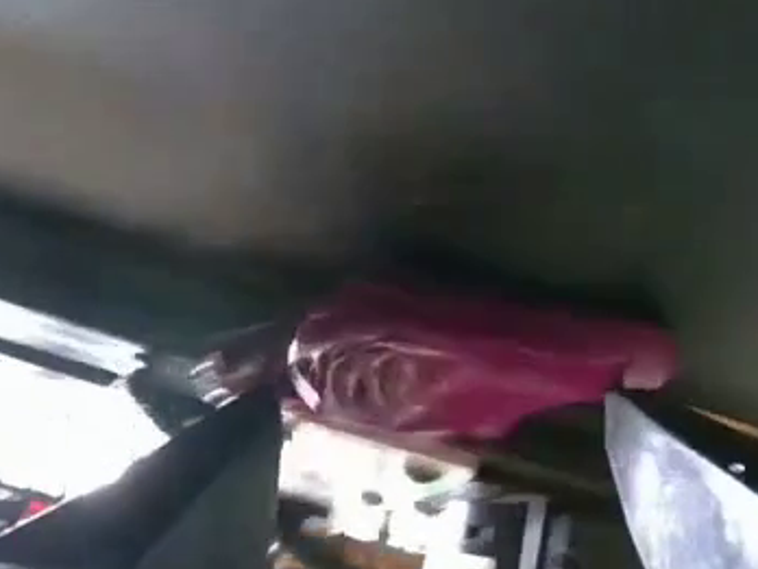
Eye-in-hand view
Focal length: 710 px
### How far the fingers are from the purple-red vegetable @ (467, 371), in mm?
11 mm

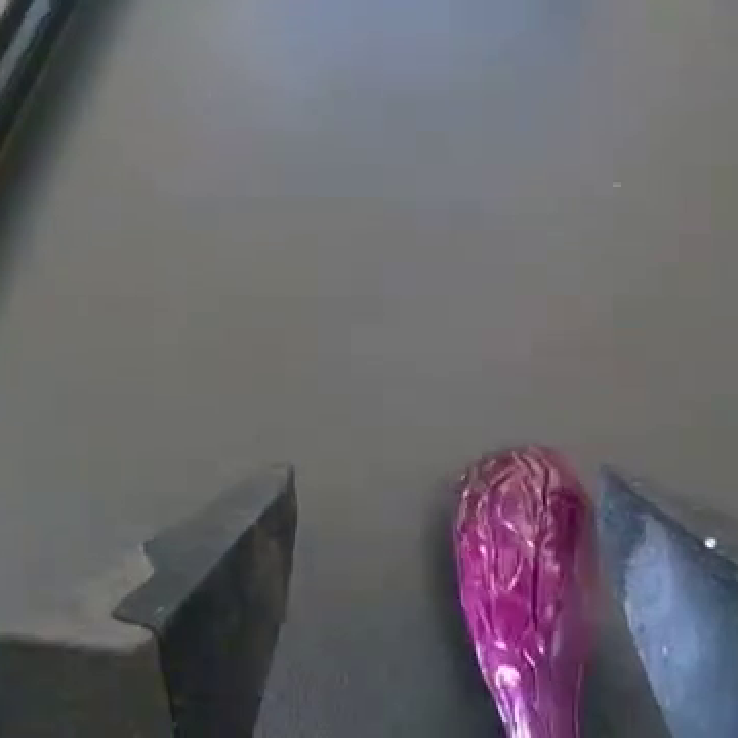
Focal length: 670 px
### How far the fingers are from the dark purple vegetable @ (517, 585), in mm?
18 mm

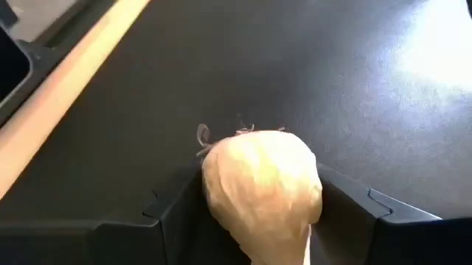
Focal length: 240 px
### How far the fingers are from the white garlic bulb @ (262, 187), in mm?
31 mm

